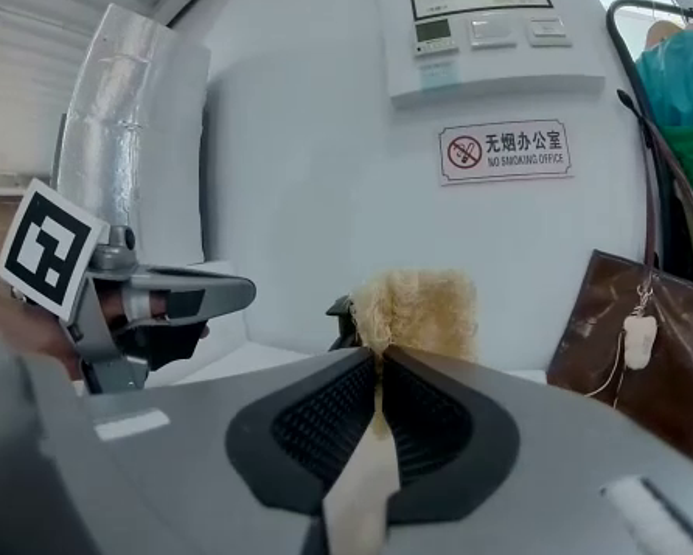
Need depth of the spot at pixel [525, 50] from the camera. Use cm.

21.6 cm

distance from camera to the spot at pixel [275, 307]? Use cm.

61.2 cm

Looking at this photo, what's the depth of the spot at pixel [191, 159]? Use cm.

55.7 cm

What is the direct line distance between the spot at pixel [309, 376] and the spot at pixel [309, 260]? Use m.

0.469 m

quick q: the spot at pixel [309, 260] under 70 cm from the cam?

yes

